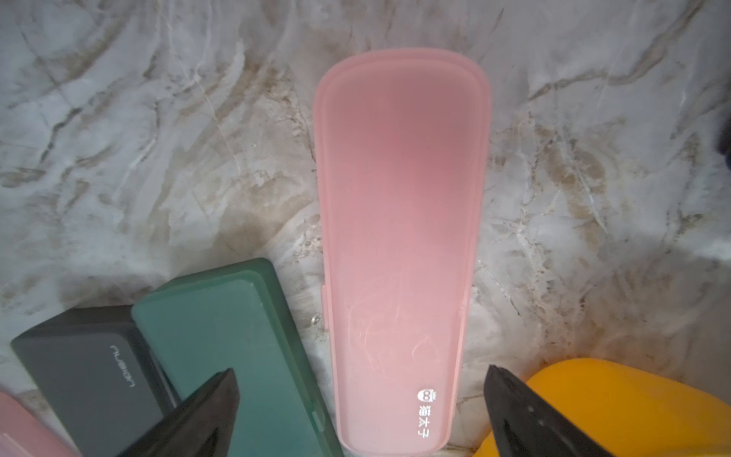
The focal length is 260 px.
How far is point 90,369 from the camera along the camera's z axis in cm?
14.1

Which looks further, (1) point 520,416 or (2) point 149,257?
(2) point 149,257

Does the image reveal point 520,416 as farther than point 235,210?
No

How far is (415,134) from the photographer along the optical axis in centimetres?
11.0

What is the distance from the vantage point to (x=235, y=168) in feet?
0.428

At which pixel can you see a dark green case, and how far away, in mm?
(229, 324), 132 mm

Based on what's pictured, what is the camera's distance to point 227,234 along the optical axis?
14.2 cm

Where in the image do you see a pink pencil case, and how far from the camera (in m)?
[398,221], 0.123 m

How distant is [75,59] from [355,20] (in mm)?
128

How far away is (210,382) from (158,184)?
10.3cm

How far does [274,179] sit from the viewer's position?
132mm

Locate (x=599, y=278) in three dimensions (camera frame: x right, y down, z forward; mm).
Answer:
(135, 21, 145)

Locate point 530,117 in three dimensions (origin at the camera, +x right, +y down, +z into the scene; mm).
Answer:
(80, -53, 120)

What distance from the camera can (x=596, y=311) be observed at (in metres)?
0.152

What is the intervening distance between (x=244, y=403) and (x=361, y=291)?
3.69 inches

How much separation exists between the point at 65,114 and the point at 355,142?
0.142m

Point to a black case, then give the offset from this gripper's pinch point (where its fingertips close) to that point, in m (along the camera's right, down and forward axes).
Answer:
[90,376], offset (-0.152, 0.022, 0.048)

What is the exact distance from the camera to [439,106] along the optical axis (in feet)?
0.351

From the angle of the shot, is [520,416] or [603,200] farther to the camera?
[603,200]

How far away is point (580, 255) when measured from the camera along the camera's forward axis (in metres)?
0.141

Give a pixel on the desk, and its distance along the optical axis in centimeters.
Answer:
[118,138], 12.7 centimeters
